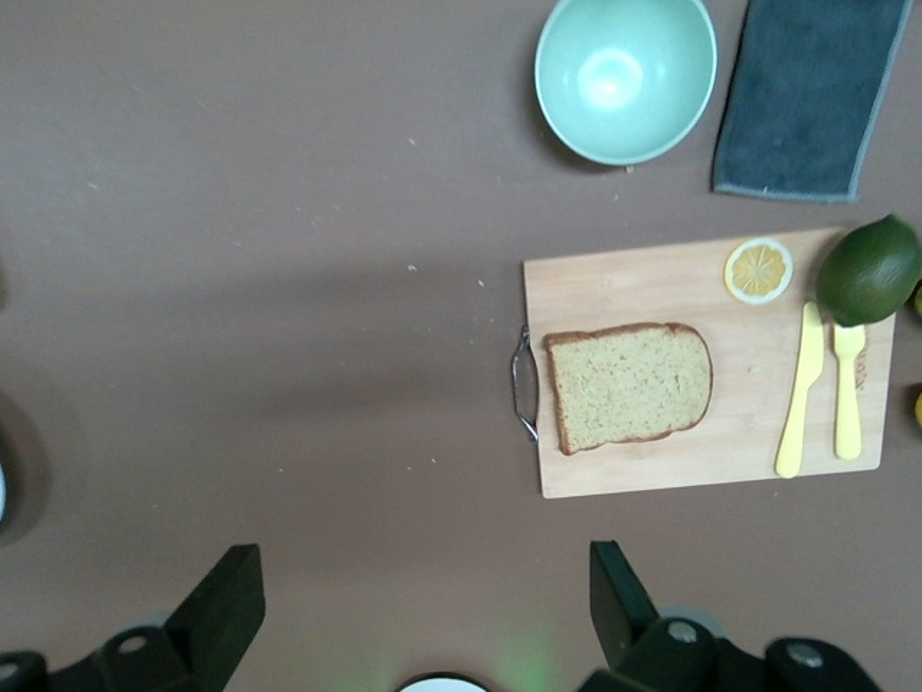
If the goal is clearance from the green fruit at (869, 274), is the correct sideways move for the gripper right or left? -> Left.
To avoid the lemon slice at (759, 265), does the gripper go right or left? -> Left.
I need the green fruit at (869, 274) at the cutting board at (670, 281). Do I move it left or right in the picture? -> Left.
To steer the gripper away from the cutting board at (670, 281), which vertical direction in the image is correct? -> Down.
